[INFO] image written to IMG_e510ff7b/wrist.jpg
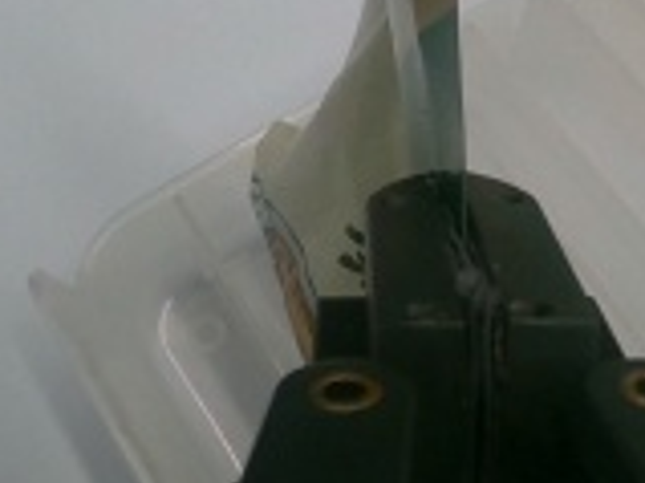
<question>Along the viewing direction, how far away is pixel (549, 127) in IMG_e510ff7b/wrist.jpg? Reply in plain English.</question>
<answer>Roughly 0.266 m.</answer>
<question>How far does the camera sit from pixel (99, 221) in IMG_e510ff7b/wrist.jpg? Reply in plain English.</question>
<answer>0.305 m or so.</answer>
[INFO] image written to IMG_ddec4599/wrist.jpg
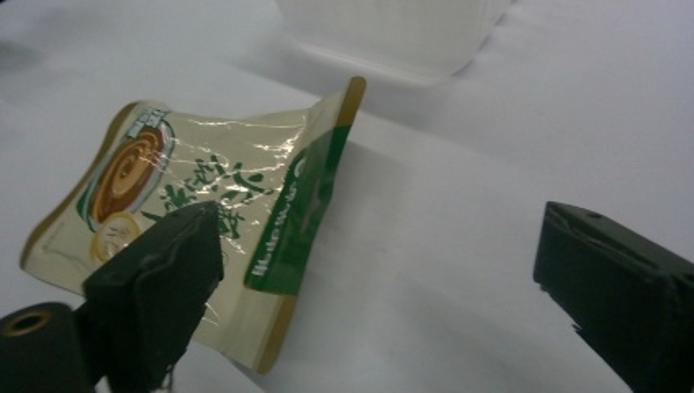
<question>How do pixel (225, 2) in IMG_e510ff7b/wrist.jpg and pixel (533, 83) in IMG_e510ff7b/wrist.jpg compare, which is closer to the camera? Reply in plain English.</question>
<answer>Pixel (533, 83) in IMG_e510ff7b/wrist.jpg is closest.</answer>
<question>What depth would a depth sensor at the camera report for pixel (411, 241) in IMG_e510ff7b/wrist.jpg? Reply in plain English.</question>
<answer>Close to 0.098 m.</answer>
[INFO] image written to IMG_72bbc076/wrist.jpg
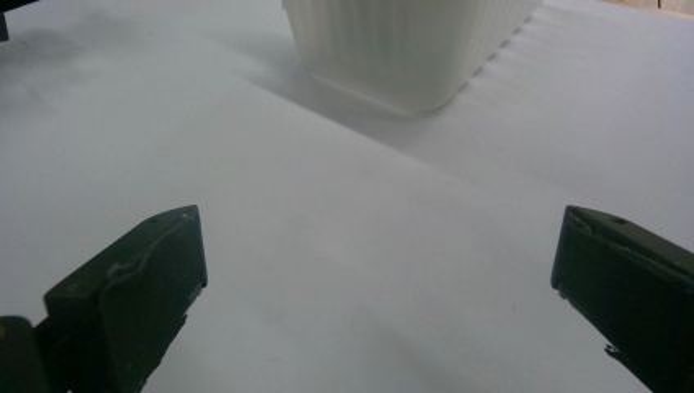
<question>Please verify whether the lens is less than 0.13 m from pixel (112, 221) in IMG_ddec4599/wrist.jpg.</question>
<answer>No</answer>
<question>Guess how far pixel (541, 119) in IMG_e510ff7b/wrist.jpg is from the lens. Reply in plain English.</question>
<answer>0.266 m, roughly.</answer>
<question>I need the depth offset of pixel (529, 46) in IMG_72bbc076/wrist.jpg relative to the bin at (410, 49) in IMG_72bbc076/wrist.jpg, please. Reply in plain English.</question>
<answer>0.086 m, approximately.</answer>
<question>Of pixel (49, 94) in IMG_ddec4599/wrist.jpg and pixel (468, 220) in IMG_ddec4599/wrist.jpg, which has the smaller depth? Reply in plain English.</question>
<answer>It looks like pixel (468, 220) in IMG_ddec4599/wrist.jpg is nearer.</answer>
